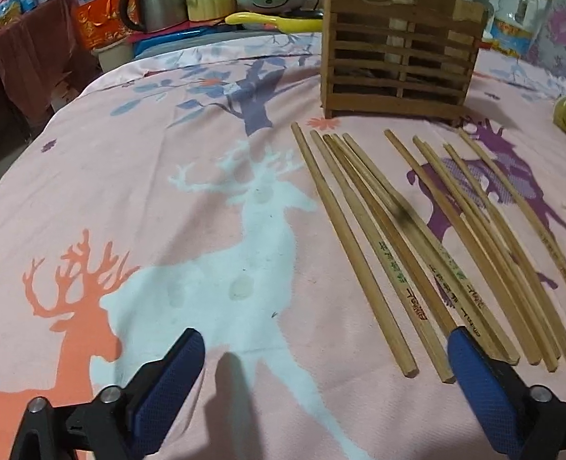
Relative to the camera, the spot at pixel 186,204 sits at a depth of 195 mm.
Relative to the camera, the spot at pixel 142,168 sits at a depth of 226 mm.
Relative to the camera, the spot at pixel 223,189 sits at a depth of 202 mm.
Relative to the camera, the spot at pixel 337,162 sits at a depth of 219 mm.
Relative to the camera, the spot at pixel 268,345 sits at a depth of 131 mm.
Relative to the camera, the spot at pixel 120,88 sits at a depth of 386 mm.
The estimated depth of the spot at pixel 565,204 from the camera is 183 mm.
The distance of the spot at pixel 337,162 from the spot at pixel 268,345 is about 143 mm.
